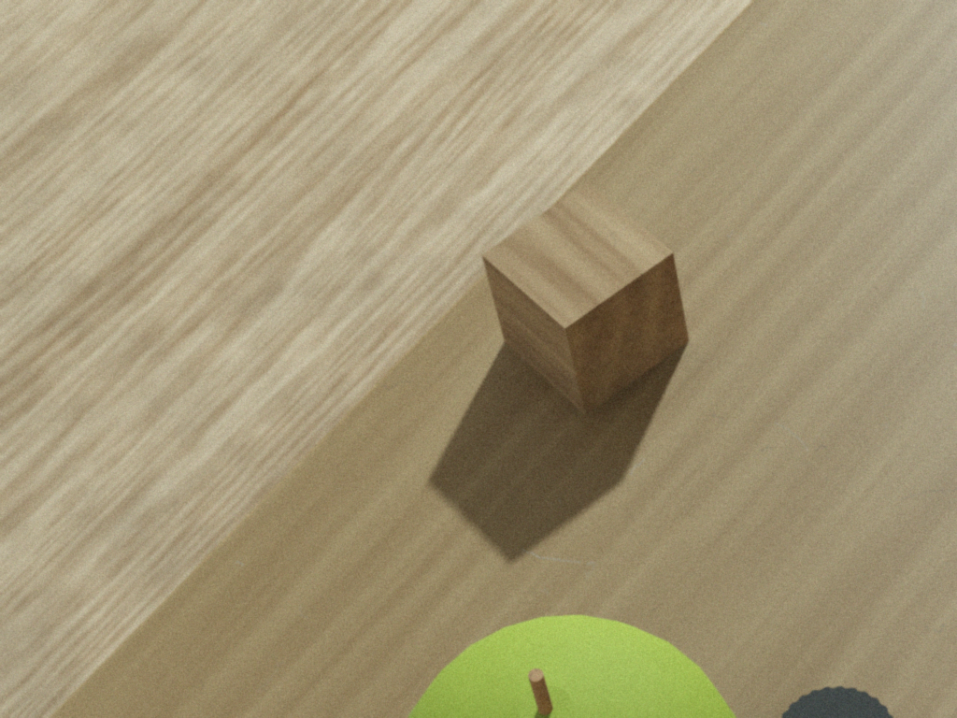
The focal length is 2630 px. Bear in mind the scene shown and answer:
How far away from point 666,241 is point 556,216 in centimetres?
3.8

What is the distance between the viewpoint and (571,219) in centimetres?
53.9

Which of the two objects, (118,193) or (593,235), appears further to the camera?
(118,193)

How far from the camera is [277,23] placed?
184.7cm

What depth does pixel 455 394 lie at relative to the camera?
55.2 centimetres

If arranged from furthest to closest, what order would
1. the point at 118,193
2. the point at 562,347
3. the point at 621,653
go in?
the point at 118,193 → the point at 562,347 → the point at 621,653

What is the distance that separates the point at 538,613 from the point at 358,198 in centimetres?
122.5

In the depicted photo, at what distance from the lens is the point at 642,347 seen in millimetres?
541

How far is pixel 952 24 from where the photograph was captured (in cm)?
59.5

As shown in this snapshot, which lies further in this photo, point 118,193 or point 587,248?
point 118,193

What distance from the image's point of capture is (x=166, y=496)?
1.59 m

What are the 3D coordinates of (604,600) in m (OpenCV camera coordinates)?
(0.024, 0.047, 0.512)

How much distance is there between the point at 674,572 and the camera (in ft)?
1.68

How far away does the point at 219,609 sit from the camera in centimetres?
52.7

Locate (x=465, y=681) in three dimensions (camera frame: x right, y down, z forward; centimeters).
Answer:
(-0.2, 5.4, 44.1)

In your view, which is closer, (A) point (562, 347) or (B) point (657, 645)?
(B) point (657, 645)

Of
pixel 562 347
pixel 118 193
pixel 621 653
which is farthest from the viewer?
pixel 118 193

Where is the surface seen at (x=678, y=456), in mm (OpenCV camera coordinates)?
(40, 20, 531)

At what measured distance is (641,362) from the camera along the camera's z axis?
21.40 inches

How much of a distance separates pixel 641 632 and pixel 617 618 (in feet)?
0.20

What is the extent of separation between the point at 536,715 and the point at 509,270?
0.421 feet

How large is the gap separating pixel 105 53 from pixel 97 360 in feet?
0.94
